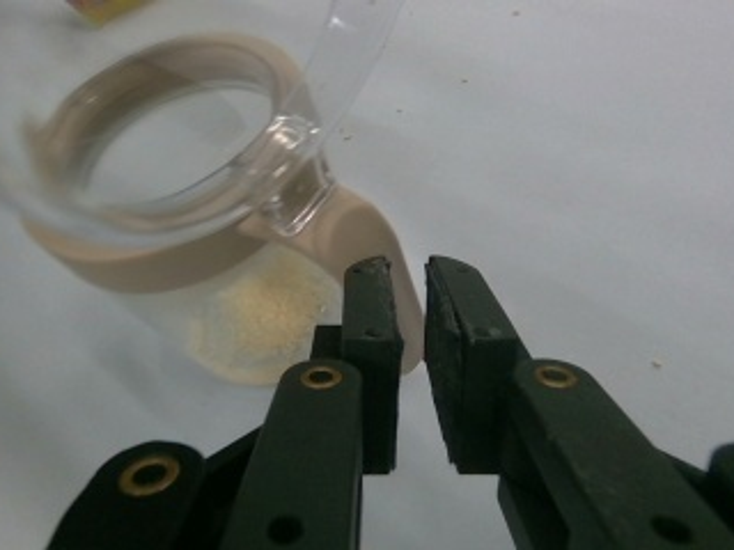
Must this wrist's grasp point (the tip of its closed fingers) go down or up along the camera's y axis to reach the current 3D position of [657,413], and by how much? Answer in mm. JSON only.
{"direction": "down", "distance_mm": 37}

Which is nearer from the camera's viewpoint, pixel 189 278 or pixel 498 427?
pixel 498 427

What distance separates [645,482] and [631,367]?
0.125m

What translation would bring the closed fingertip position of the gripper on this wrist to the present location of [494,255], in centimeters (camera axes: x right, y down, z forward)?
(4.0, -1.4, 8.1)

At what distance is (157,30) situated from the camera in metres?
0.333

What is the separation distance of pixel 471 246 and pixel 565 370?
0.428 feet

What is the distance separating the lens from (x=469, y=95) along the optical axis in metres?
0.243

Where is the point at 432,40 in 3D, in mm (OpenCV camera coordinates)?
(36, -128, 270)

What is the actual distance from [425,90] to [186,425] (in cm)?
18.9

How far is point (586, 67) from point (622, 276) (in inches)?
4.55

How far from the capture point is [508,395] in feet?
0.236

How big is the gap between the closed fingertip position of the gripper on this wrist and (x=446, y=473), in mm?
74

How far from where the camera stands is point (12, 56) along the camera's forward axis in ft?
1.161

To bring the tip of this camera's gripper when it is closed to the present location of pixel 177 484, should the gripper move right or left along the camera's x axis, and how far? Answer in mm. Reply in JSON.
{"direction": "left", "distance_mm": 30}

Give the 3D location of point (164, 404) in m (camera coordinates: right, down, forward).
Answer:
(-0.078, 0.050, 0.191)

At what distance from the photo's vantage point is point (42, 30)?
363 mm

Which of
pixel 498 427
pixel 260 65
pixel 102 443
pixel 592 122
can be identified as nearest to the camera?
pixel 498 427

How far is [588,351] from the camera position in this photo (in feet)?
0.550

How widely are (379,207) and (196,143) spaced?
0.115 meters

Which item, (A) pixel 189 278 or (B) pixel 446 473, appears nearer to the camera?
(A) pixel 189 278

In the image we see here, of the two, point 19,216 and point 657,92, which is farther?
point 19,216

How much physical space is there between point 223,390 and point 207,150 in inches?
5.30

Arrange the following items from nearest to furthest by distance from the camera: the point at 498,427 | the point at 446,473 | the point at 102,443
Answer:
1. the point at 498,427
2. the point at 446,473
3. the point at 102,443

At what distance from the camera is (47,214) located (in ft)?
0.397

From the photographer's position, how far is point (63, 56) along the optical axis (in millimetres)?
341

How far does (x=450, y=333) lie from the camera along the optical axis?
3.07 inches

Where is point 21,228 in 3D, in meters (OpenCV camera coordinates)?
(-0.181, -0.025, 0.260)
